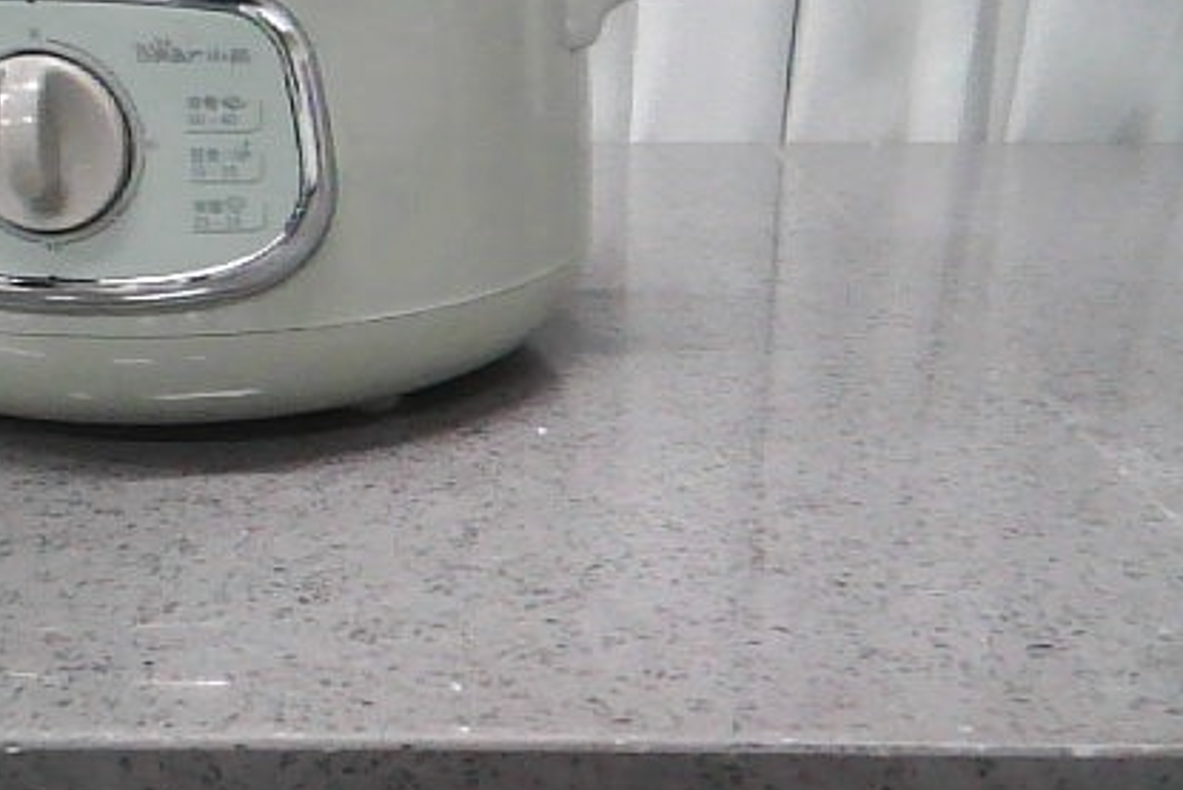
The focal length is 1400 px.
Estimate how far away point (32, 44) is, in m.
0.313
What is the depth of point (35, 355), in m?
0.343
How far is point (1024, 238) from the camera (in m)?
0.847
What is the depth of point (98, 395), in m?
0.349
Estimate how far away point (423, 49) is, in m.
0.342
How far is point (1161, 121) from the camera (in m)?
0.828
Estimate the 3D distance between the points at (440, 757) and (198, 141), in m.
0.157
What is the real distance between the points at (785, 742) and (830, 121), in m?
0.660
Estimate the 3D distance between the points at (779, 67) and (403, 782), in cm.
67.3
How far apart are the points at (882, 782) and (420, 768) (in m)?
0.083
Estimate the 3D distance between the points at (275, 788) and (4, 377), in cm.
15.1
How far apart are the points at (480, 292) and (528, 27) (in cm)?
7.0
